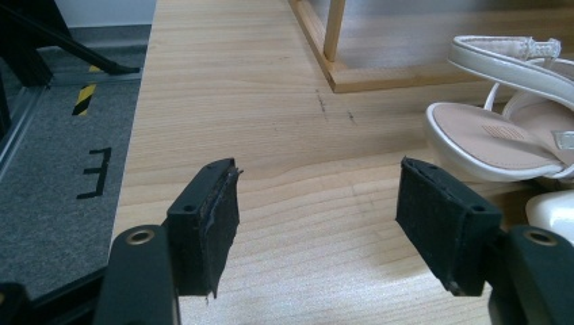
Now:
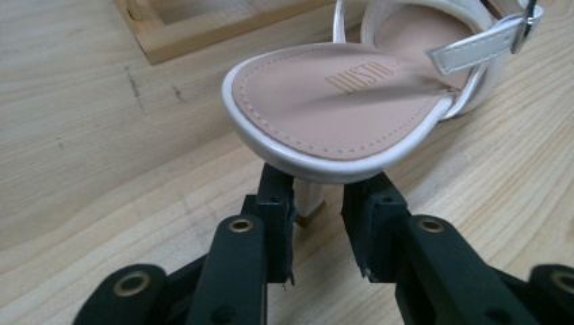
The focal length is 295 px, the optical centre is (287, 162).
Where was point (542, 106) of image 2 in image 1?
out of view
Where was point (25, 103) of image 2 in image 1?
[253, 96]
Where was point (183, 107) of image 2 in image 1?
[354, 127]
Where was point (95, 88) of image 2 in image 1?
[296, 99]
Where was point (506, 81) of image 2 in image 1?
out of view
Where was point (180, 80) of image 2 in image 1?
[353, 109]
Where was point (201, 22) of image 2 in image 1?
[373, 73]
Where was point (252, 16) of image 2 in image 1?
[411, 78]
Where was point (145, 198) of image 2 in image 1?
[327, 177]
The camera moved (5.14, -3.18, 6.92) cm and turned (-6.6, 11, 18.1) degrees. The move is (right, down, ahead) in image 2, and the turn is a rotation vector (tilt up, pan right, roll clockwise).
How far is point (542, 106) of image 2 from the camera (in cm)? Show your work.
Match in image 1: out of view, so can't triangulate
Estimated depth ≈ 16.9 cm
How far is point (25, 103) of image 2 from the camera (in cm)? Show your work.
Match in image 1: (253, 96)
Lens distortion: small
With the camera's turn undone = (253, 96) rotated by (6.6, -11, -18.1) degrees = (166, 80)
Shift in x = 166 − 25 = 141 px
Pixels from centre = 166 − 287 = -121 px
Depth = (focal length × move right − pixels from centre × move ahead) ÷ shift = (295 × 5.14 − (-121) × 6.92) ÷ 141 = (1516.3 − (-837.32)) ÷ 141 = 2353.62 ÷ 141 = 16.7 cm
